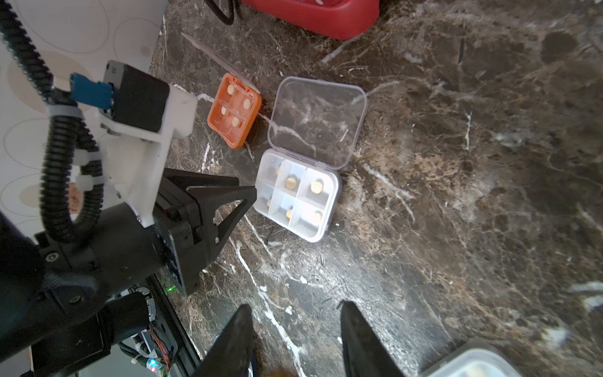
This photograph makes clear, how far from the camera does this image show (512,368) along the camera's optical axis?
0.142m

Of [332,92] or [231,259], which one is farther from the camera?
[231,259]

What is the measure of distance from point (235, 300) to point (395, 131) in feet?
0.874

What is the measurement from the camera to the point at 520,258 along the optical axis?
0.490 feet

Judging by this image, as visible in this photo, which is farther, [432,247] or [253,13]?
[253,13]

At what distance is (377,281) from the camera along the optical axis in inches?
7.71

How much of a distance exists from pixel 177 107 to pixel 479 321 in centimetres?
25.1

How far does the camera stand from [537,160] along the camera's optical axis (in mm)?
145

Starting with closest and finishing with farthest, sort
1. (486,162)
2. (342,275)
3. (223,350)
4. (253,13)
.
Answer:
(223,350), (486,162), (342,275), (253,13)

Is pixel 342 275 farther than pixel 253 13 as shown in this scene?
No

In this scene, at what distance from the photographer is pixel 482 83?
158 mm

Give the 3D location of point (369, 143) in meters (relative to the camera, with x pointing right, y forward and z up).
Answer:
(0.061, 0.198, 0.037)

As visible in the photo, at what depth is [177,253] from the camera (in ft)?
0.488

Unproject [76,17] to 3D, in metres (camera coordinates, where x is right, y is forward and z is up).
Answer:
(-0.364, 0.347, 0.258)

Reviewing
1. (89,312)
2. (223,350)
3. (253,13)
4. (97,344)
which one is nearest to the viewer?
(223,350)

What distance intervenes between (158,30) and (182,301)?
1.571ft

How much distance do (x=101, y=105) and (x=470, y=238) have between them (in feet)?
0.820

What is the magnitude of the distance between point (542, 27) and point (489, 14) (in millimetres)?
31

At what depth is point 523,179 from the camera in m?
0.148

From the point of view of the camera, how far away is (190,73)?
13.03 inches

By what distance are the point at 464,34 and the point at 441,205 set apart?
118mm

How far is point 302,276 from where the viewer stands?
0.770 ft

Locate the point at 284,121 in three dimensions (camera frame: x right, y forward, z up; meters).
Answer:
(-0.019, 0.244, 0.070)
